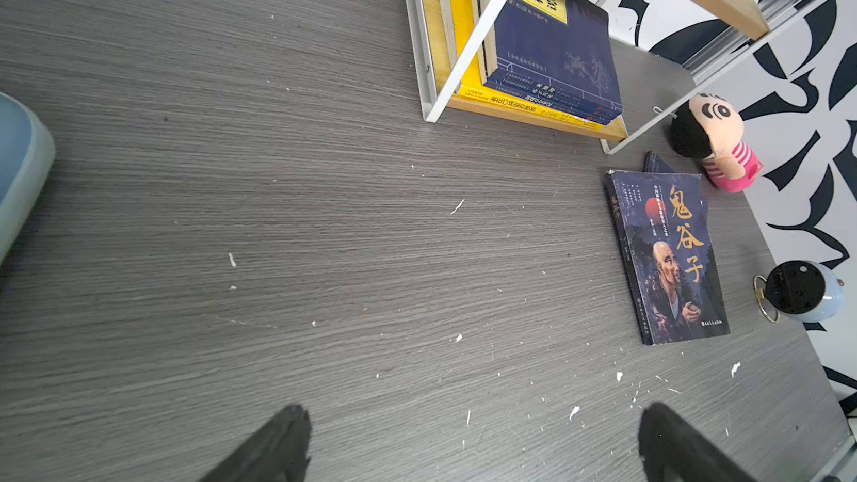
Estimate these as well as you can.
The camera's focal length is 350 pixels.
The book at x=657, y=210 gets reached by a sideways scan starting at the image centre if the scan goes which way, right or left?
right
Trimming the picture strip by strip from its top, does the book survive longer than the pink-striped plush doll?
yes
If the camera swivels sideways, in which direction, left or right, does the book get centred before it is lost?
right
